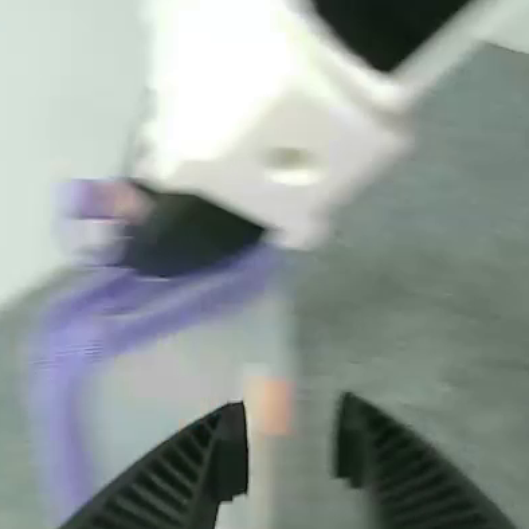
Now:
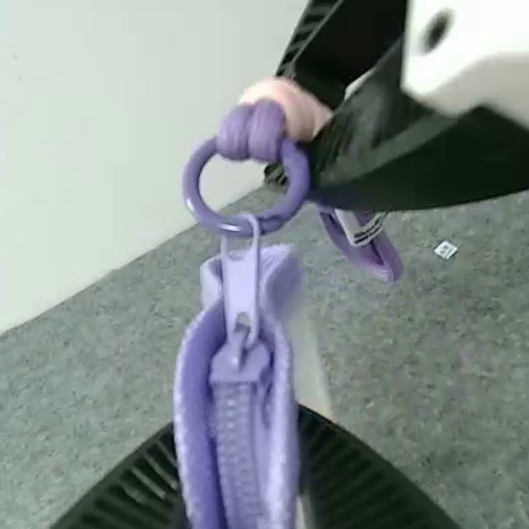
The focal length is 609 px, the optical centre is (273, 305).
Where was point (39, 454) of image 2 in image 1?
out of view
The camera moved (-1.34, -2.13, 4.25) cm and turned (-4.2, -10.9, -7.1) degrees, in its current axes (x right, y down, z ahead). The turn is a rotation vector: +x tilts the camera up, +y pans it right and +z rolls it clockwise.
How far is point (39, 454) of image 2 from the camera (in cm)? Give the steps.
Same point in image 1: out of view, so can't triangulate
Depth ≈ 35.3 cm
